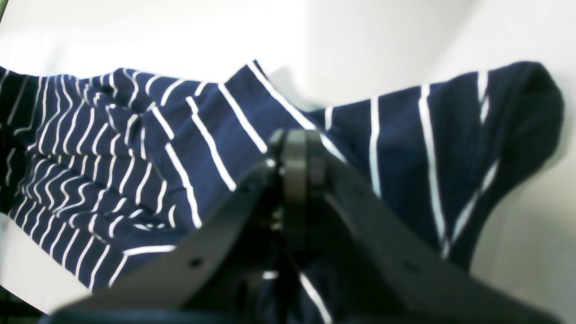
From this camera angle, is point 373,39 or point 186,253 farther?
point 373,39

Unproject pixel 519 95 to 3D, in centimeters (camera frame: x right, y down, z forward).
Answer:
(10.0, -2.9, 11.6)

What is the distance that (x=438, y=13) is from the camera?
164mm

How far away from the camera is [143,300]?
50 millimetres

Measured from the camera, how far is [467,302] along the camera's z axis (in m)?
0.048

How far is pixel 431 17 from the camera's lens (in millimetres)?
165

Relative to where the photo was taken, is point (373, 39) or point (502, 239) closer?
point (502, 239)

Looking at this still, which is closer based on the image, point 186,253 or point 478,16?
point 186,253

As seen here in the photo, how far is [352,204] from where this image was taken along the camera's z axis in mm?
77

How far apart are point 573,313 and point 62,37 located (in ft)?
1.869

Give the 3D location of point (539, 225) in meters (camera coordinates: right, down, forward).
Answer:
(0.119, 0.030, 0.126)

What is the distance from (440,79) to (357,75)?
1.96 inches

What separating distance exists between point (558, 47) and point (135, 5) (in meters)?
0.375

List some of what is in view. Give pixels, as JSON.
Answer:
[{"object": "t-shirt", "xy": [188, 135]}]

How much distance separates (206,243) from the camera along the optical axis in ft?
0.214

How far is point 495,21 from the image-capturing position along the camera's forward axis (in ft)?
0.488

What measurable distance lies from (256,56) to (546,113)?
0.186 meters

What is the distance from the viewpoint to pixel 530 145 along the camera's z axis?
0.120 meters
